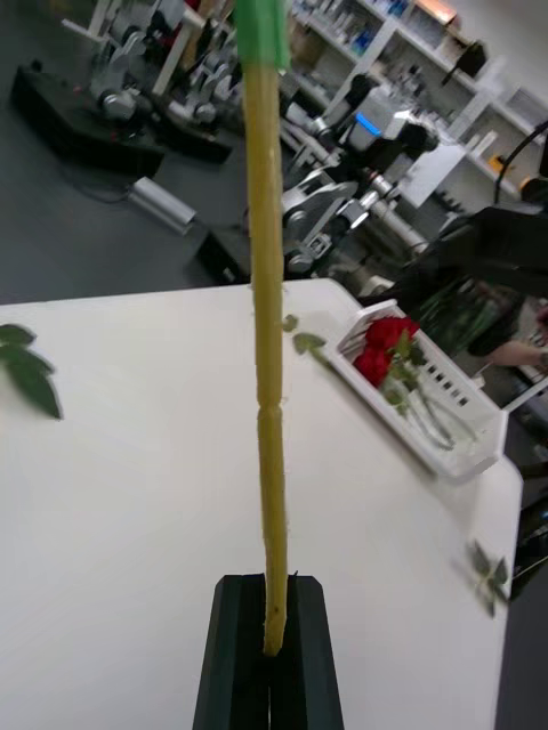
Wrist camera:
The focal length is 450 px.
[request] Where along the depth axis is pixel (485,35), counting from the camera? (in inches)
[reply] 199.7 inches or so.
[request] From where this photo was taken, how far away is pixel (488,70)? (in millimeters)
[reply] 5106 millimeters or so.
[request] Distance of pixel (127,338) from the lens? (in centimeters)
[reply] Estimated at 59.9 centimeters.
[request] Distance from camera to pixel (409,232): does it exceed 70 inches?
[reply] yes
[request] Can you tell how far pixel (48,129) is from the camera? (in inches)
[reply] Approximately 94.3 inches.
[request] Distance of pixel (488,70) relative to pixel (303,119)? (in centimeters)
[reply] Somewhere around 431.1 centimeters.
